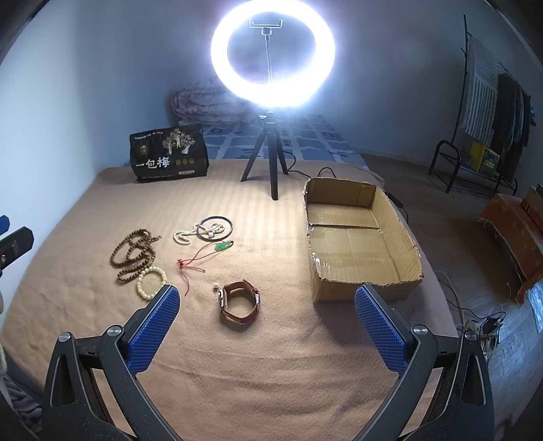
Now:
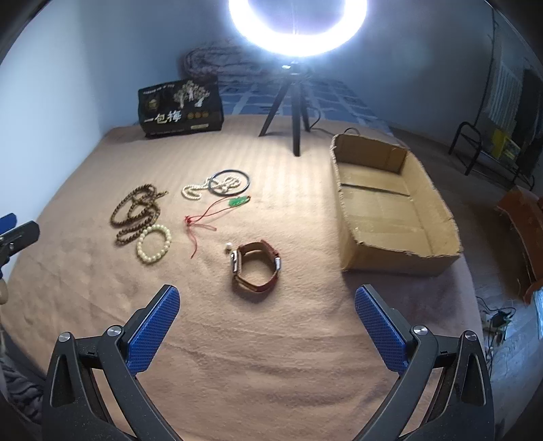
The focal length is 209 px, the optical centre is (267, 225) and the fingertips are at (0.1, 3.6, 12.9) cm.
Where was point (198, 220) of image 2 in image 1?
[188, 263]
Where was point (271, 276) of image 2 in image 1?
[252, 309]
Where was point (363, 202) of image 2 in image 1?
[334, 239]
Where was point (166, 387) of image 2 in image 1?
[169, 403]
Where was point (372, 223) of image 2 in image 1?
[341, 259]
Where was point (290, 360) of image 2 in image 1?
[271, 377]
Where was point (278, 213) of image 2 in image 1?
[257, 255]
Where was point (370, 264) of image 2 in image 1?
[335, 295]
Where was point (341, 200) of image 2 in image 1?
[308, 243]
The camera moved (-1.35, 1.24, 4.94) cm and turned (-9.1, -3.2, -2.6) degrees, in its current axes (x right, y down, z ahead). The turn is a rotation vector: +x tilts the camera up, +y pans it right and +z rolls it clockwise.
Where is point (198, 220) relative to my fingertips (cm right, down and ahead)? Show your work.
Match in image 1: (188, 263)
Lens distortion: small
Corrected for the turn = (188, 263) rotated by (9.1, 3.2, 2.6) degrees = (201, 226)
Disparity in y = 226 - 220 = 6 px, too small to triangulate
Estimated depth ≈ 29.4 cm
Right of the camera ≈ -10.1 cm
Down from the camera ≈ -0.7 cm
From the fingertips = (right, down, depth) - fingertips = (-10.1, -0.7, 29.4) - (0.1, 3.6, 12.9) = (-10.2, -4.3, 16.5) cm
Would closing now pinch that exact spot? no
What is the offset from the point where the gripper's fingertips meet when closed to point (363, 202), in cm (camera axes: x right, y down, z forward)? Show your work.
Match in image 1: (334, 239)
Lens distortion: too large to triangulate
Estimated depth ≈ 31.2 cm
Right of the camera ≈ 15.6 cm
Down from the camera ≈ -3.8 cm
From the fingertips = (right, down, depth) - fingertips = (15.6, -3.8, 31.2) - (0.1, 3.6, 12.9) = (15.5, -7.4, 18.3) cm
Would closing now pinch that exact spot? no
